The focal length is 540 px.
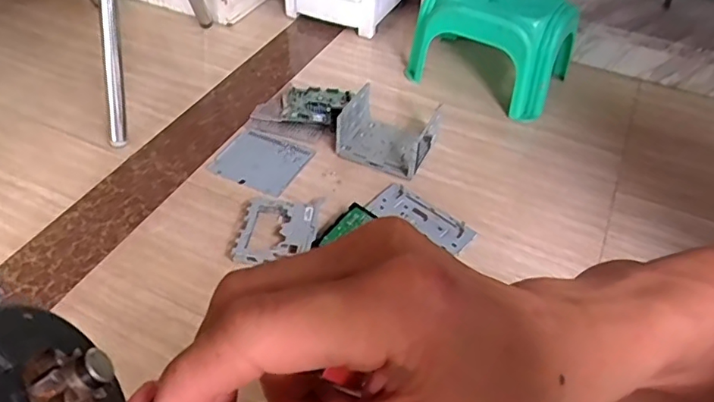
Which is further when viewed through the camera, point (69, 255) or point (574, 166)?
point (574, 166)

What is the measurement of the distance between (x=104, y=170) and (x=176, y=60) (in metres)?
0.436

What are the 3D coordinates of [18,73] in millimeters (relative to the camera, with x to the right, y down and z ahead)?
(-793, -298, 1270)

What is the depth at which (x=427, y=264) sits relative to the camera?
150mm

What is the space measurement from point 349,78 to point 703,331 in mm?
1161

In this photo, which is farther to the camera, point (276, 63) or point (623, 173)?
point (276, 63)

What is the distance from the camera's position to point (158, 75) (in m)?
1.307

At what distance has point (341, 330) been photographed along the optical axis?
140 millimetres

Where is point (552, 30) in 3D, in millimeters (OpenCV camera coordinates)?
(352, -307, 977)

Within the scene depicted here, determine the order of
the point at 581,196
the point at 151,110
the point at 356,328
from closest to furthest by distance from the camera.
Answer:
1. the point at 356,328
2. the point at 581,196
3. the point at 151,110

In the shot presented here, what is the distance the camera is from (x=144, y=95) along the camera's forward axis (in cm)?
123.7

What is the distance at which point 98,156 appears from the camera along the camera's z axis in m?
1.102

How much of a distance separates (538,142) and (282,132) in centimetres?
53.9

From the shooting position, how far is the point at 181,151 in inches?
44.36

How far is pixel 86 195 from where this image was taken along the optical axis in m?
1.034

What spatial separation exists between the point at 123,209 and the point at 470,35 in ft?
2.565

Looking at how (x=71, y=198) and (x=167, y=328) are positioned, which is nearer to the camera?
(x=167, y=328)

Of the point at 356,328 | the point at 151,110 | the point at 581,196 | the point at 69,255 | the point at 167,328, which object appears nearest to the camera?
the point at 356,328

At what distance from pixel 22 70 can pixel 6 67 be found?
0.138 ft

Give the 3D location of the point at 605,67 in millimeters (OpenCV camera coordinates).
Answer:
(555, -296, 1208)

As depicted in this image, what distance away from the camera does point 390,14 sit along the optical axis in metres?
1.371

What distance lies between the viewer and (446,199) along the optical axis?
103.2 cm

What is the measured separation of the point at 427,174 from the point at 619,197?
36.5 centimetres
